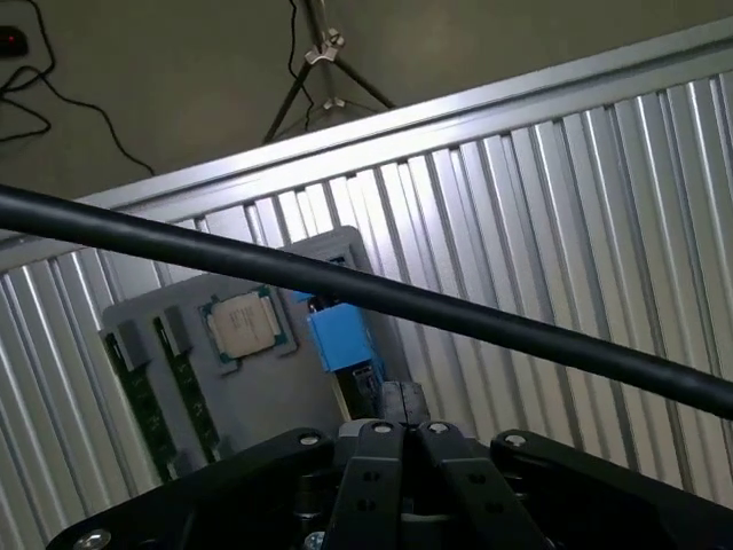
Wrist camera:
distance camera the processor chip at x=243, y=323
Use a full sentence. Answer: Relative to the camera, the processor chip at x=243, y=323 sits at a depth of 0.33 metres.
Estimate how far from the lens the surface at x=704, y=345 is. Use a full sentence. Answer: The range from the camera to the surface at x=704, y=345 is 0.35 metres.
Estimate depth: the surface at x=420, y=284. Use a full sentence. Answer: As far as I can tell, the surface at x=420, y=284 is 0.35 metres from the camera.
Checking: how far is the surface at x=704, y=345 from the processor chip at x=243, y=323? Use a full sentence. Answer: The actual distance between the surface at x=704, y=345 and the processor chip at x=243, y=323 is close to 0.36 metres.
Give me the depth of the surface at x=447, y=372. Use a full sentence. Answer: The distance from the camera to the surface at x=447, y=372 is 0.35 metres.
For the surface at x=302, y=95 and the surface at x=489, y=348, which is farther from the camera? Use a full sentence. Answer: In terms of distance to the camera, between the surface at x=302, y=95 and the surface at x=489, y=348 the larger belongs to the surface at x=302, y=95.
